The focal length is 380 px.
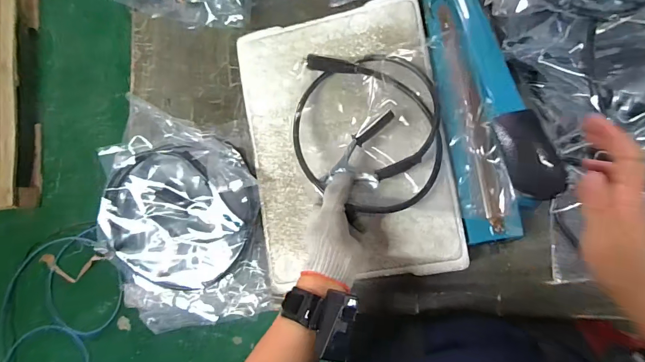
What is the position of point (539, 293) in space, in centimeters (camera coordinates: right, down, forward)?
(31.4, 16.3, 52.9)

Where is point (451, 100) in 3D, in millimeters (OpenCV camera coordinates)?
(183, -115, 529)

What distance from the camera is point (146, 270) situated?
599 millimetres

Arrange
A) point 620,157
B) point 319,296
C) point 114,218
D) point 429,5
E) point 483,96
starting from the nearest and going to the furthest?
point 620,157 → point 319,296 → point 483,96 → point 429,5 → point 114,218

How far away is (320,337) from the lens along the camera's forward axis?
15.34 inches

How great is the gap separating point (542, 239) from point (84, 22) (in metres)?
2.169

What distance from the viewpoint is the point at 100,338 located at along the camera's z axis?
163.0cm

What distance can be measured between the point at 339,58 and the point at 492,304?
429 mm

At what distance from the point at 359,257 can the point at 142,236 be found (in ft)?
1.227

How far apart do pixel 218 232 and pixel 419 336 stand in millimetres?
338

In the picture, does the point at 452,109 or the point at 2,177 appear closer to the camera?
the point at 452,109

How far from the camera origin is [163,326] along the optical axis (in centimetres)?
63.8

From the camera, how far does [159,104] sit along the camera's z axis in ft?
2.319

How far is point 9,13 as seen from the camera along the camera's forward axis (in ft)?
5.910

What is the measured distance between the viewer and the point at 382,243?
53.4 centimetres

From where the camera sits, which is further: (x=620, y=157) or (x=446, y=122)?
(x=446, y=122)

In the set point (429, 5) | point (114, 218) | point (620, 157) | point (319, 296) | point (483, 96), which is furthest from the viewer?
point (114, 218)

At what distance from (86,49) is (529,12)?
79.84 inches

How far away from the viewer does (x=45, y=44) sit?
1832mm

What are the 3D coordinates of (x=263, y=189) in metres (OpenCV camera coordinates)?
(-0.091, 0.014, 0.584)

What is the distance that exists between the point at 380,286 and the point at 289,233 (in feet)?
0.529

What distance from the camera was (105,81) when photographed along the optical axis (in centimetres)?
188.3

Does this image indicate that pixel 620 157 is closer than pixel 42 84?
Yes
